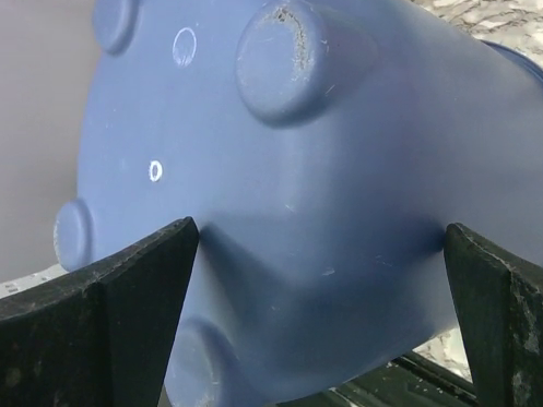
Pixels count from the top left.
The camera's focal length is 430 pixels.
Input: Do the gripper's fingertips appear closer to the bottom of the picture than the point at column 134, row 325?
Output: No.
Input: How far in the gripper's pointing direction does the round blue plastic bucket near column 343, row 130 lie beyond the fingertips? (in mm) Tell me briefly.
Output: Around 12 millimeters forward.
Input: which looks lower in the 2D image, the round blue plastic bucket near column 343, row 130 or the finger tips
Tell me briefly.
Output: The finger tips are lower in the 2D image.
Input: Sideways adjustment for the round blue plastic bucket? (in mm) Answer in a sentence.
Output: It's 8 millimeters right.
